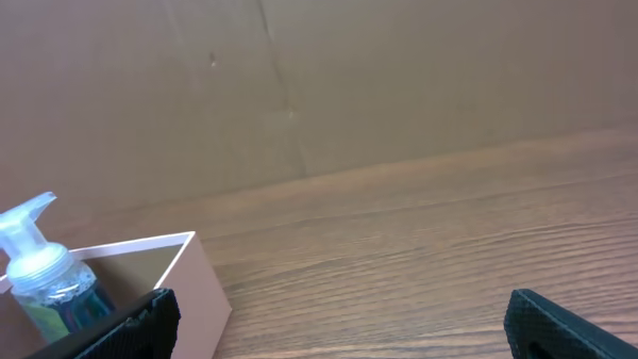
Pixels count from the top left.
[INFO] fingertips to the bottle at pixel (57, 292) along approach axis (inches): 5.8
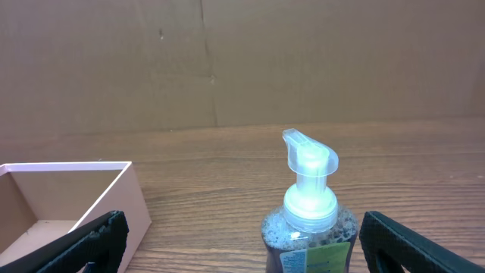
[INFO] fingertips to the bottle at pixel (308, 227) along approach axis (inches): 2.7
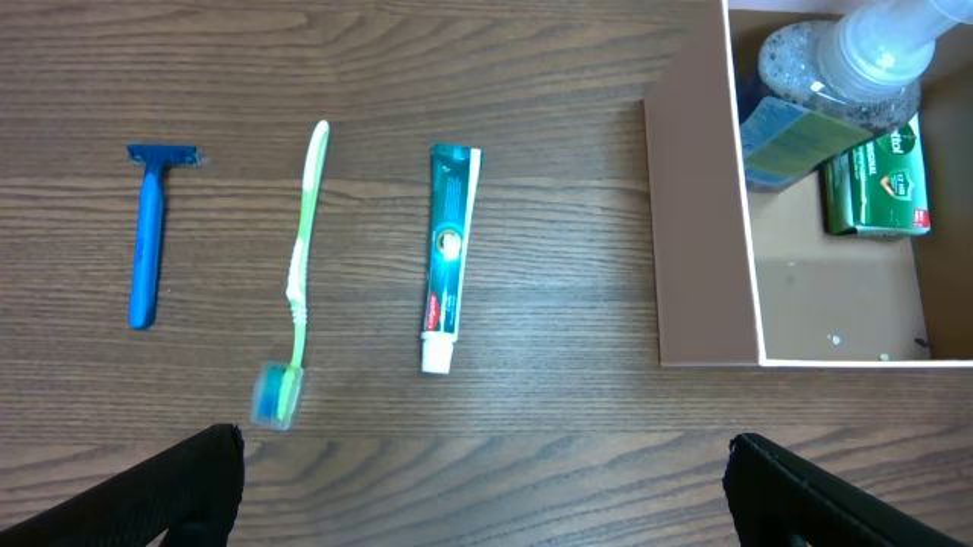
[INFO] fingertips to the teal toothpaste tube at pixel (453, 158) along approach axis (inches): 9.7
